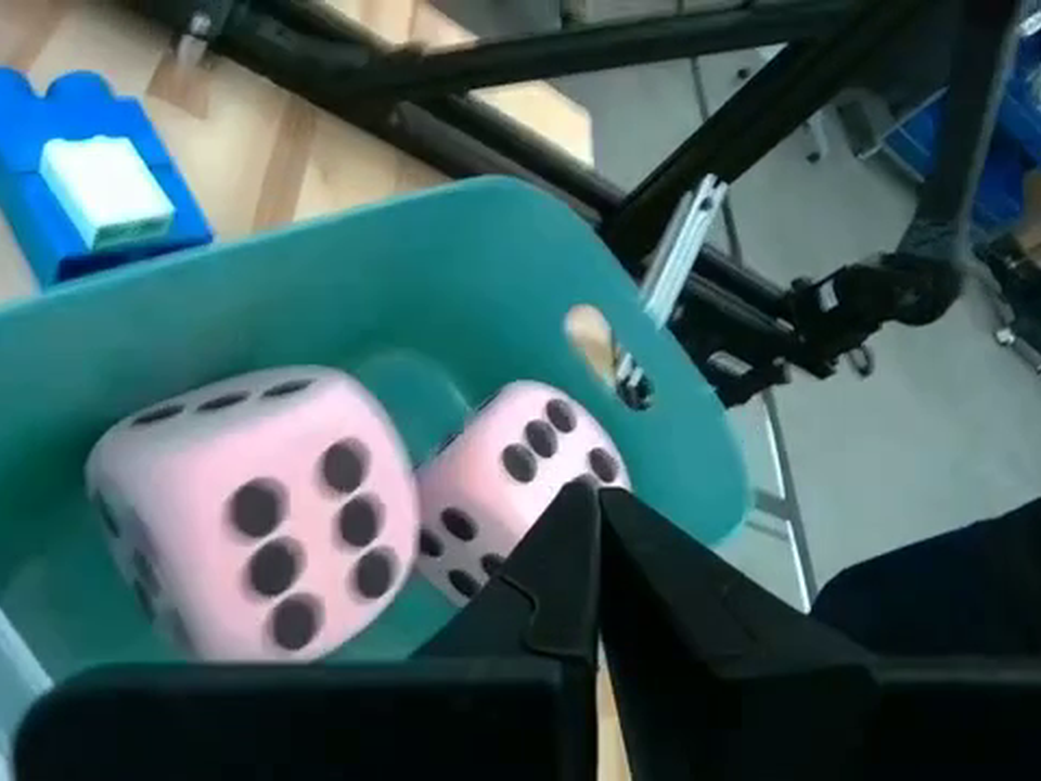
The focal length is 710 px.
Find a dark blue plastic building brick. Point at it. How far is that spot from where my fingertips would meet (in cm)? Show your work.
Where the fingertips would meet: pixel (603, 520), depth ≈ 11.0 cm
Dark blue plastic building brick: pixel (20, 120), depth ≈ 27.9 cm
Forward = object depth - fingertip depth = 27.9 - 11.0 = 16.9 cm
Right of the fingertips ≈ -21.8 cm
Down from the fingertips ≈ -13.0 cm
Distance = sqrt(forward^2 + right^2 + down^2) = sqrt(16.9^2 + (-21.8)^2 + (-13.0)^2) = 30.5 cm
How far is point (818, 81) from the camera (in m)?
0.41
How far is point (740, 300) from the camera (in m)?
0.62
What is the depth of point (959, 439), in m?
3.00
